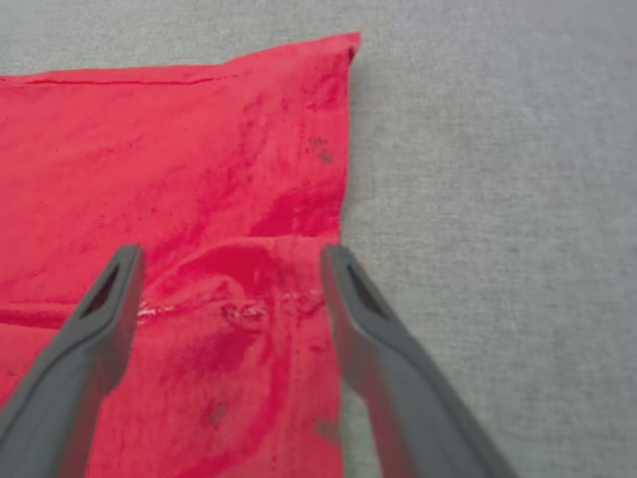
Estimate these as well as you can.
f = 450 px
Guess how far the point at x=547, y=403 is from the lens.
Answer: 142 millimeters.
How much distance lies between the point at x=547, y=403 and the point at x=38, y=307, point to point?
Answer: 171 millimeters.
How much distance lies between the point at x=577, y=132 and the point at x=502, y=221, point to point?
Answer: 57 millimeters.
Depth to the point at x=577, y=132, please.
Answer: 197 millimeters.
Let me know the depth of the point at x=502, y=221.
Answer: 173 millimeters.
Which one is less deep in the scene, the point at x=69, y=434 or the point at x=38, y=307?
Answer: The point at x=69, y=434.
